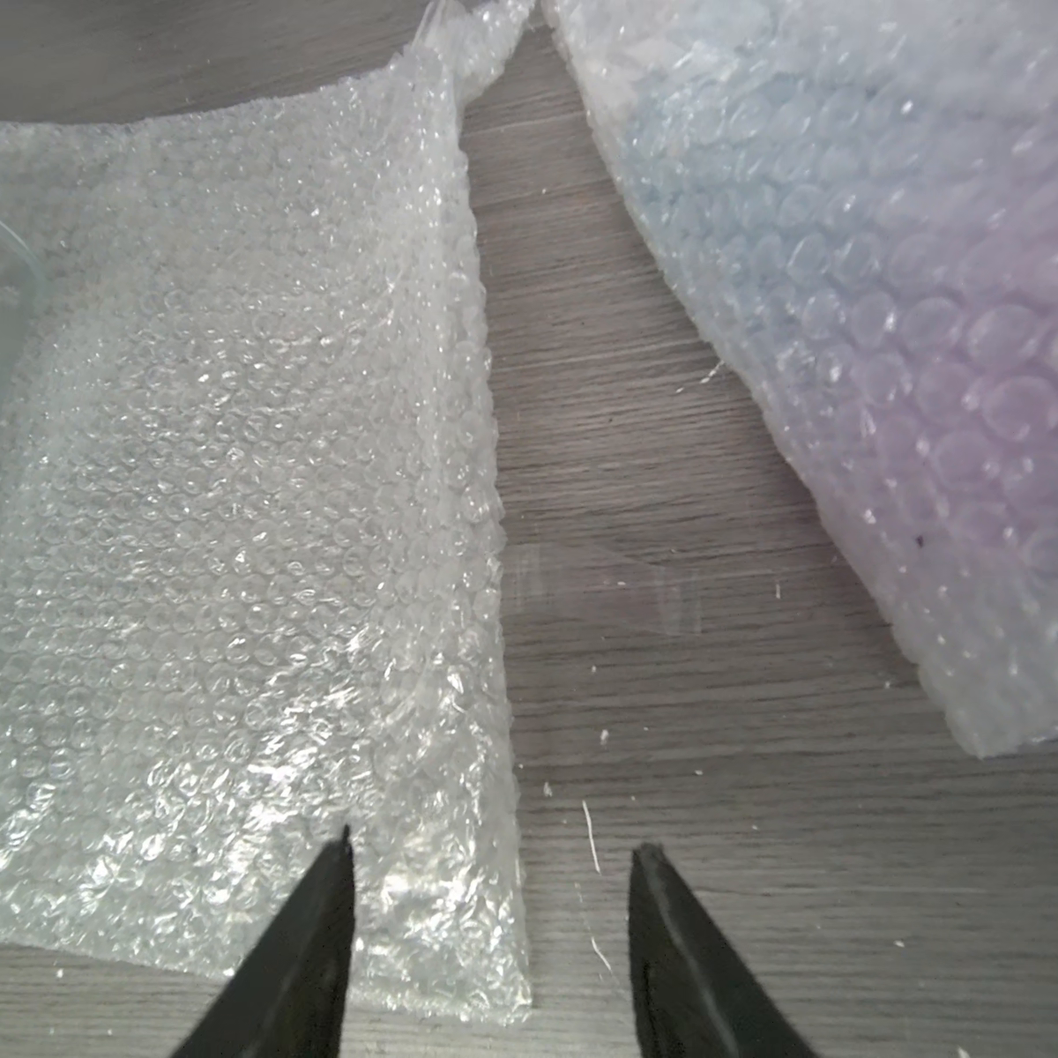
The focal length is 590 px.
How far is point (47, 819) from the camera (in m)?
0.195
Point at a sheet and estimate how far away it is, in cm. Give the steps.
Location: (235, 503)
Edges: (108, 125), (108, 958)
Apparent span = 958 - 125 = 833 px
Physical span ~ 31.3 cm
Depth = focal length * physical span / apparent span = 590 * 31.3 / 833 = 22.2 cm
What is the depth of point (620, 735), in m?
0.166
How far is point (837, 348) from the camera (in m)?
0.117
